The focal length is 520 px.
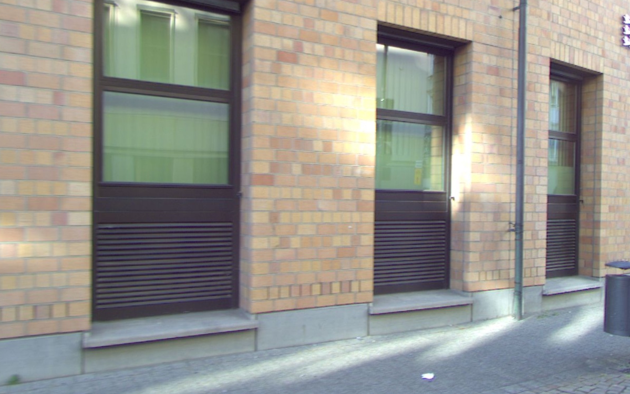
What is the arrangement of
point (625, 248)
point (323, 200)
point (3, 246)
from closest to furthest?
point (3, 246) < point (323, 200) < point (625, 248)

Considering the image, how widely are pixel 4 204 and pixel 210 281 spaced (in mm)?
2014

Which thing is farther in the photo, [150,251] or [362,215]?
[362,215]

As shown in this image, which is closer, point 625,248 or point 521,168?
point 521,168

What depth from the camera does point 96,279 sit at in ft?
16.0

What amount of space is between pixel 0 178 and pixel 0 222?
34 centimetres

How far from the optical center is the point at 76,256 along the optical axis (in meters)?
4.49

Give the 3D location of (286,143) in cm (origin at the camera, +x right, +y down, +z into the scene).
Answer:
(-30, -53, 541)

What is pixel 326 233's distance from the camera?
571 cm

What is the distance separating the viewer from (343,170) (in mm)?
5788

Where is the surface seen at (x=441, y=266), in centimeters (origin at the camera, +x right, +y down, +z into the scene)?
(172, 92, 701)

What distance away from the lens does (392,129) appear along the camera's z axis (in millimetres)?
6849

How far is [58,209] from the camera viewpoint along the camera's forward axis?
446 cm

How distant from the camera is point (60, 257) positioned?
443cm

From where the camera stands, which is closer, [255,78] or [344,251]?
[255,78]

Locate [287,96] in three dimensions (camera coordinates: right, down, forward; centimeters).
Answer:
(-28, -101, 543)

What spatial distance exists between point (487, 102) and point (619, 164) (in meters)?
3.41

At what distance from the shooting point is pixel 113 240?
4956mm

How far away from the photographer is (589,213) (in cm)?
830

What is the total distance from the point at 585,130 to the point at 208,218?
6385 mm

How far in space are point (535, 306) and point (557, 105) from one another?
11.3ft

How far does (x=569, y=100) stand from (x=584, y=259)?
2548mm

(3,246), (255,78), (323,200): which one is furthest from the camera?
(323,200)
